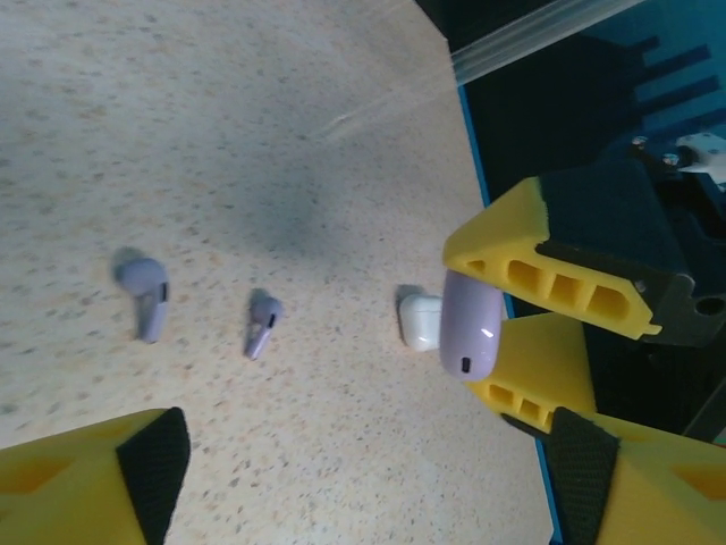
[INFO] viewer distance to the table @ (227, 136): 23.6 centimetres
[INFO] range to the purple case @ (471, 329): 14.5 centimetres
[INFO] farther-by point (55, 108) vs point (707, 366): 3.8 centimetres
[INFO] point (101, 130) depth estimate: 17.7 centimetres
